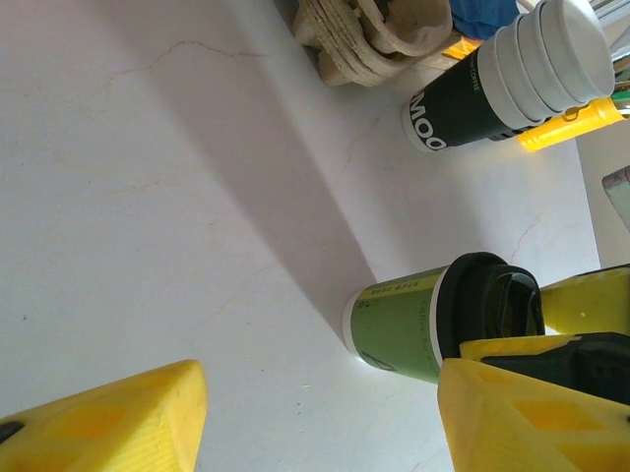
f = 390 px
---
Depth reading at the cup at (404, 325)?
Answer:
24.0 cm
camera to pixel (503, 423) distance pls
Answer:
6.4 cm
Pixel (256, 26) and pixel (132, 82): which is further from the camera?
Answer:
pixel (256, 26)
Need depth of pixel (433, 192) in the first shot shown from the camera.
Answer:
40.4 cm
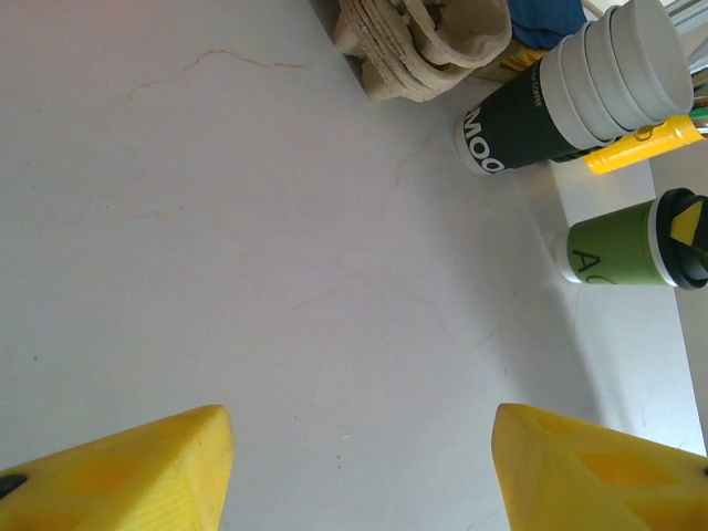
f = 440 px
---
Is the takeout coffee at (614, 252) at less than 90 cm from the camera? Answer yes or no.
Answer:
yes
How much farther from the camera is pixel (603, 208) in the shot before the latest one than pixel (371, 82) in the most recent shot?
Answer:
37.0 cm
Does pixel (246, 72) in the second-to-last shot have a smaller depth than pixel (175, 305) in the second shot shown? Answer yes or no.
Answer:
no
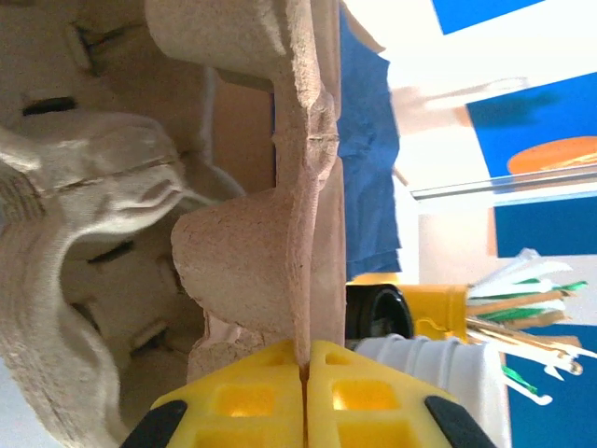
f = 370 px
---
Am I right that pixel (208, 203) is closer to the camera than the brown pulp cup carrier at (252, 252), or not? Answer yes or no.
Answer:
no
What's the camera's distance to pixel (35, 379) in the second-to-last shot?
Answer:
18.8 cm
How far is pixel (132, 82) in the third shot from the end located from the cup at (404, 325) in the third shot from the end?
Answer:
22.8 cm
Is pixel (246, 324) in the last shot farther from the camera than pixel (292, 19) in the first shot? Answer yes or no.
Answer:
no
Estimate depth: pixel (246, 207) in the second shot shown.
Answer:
26.3 cm
